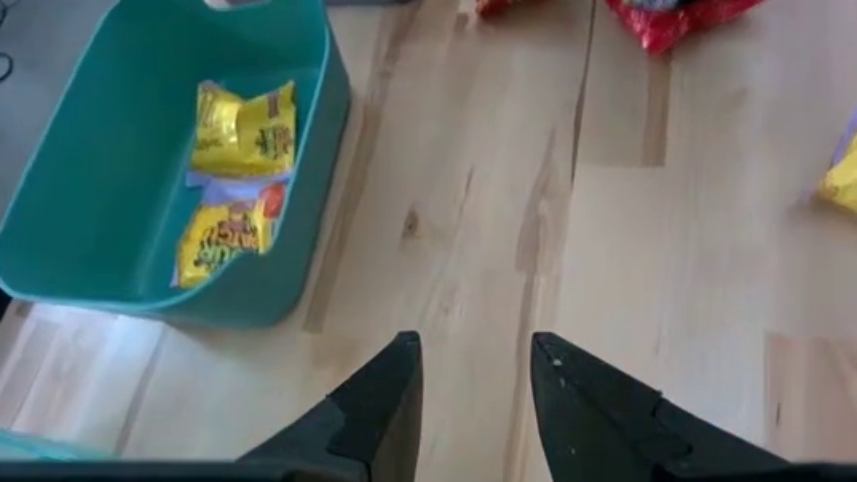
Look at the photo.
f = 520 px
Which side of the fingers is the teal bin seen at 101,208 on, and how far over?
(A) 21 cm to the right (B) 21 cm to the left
(B) 21 cm to the left
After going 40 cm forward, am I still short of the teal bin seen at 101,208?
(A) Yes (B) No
(B) No
